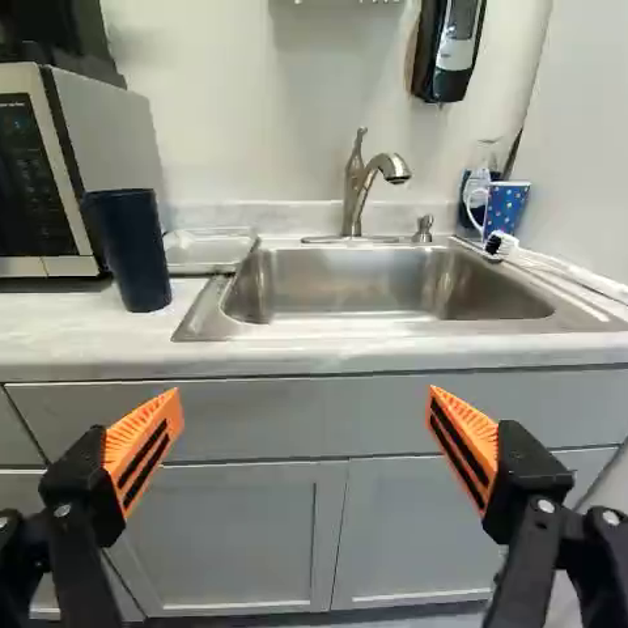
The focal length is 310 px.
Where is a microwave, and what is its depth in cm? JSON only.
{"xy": [5, 143], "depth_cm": 42.4}
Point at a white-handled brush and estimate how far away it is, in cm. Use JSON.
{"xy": [500, 245], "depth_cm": 64.9}
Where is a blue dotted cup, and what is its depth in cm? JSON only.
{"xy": [508, 195], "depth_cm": 72.4}
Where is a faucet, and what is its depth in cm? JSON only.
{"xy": [360, 175], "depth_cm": 74.0}
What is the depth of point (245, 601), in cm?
71.1
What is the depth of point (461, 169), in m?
0.86
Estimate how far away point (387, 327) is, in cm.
42.8
